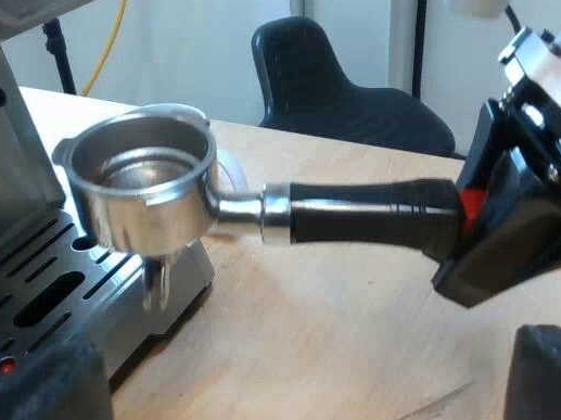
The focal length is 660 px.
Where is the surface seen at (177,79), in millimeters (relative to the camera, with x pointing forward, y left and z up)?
(1478, 228, 288)

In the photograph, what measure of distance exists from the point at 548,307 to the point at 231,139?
0.379 meters

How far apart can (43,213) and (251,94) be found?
0.963m

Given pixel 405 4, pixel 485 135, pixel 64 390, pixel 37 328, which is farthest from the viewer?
pixel 405 4

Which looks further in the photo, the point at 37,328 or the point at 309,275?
the point at 309,275

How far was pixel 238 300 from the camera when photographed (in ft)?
1.626

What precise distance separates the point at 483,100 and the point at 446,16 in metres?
0.199

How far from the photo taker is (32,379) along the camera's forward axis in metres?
0.099

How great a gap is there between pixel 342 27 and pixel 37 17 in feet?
3.605

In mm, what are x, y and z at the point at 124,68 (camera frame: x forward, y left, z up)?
(1514, 353, 318)

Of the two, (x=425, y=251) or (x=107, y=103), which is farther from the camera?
(x=107, y=103)

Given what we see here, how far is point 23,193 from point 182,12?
977 mm

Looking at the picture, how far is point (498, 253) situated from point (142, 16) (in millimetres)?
1297

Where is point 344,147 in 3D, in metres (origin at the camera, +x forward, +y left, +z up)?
(0.692, -0.067, 0.066)

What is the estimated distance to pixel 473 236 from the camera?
26.0 cm

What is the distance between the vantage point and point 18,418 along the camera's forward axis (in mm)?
88

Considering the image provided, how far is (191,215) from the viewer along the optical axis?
10.28 inches

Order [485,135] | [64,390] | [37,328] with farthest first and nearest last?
[37,328]
[485,135]
[64,390]

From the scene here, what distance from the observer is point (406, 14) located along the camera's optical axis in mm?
1334

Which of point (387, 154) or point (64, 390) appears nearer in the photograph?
point (64, 390)

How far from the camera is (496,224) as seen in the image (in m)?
0.245

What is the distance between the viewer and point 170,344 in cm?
46.0

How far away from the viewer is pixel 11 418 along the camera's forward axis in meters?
0.088
